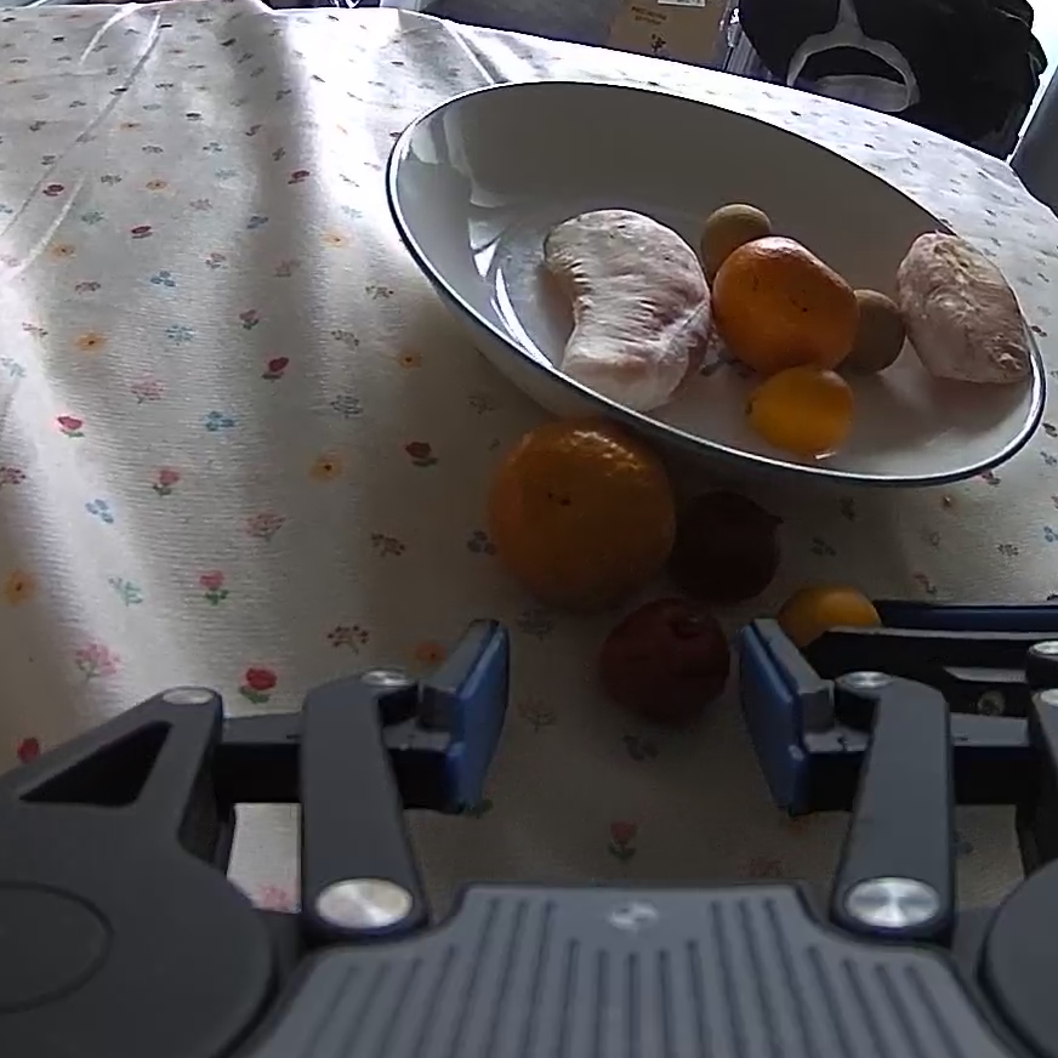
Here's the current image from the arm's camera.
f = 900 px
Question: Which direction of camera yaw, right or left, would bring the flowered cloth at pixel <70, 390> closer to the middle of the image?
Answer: left

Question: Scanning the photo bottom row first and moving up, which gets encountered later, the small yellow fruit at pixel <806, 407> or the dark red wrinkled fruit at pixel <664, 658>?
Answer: the small yellow fruit

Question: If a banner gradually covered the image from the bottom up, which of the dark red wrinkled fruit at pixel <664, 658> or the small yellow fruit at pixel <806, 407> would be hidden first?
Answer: the dark red wrinkled fruit

